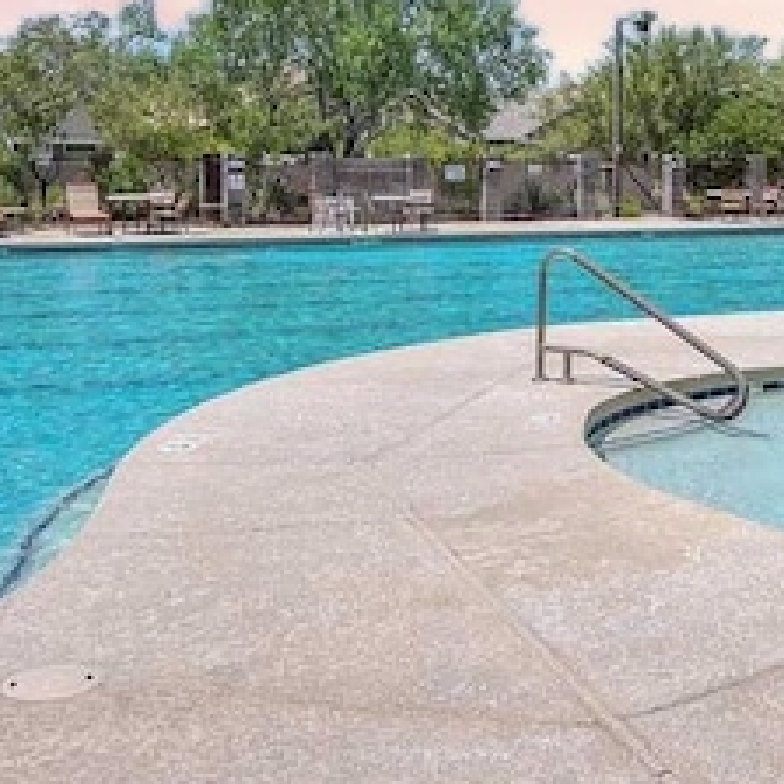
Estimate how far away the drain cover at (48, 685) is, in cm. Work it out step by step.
Edge pixels: (0, 691), (100, 675)
Real span ≈ 26.1 cm
Apparent span = sqrt((100 - 0)^2 + (691 - 675)^2) = 101 px
Focal length ≈ 1360 px
Depth = focal length * real span / apparent span = 1360 * 26.1 / 101 = 351.4 cm
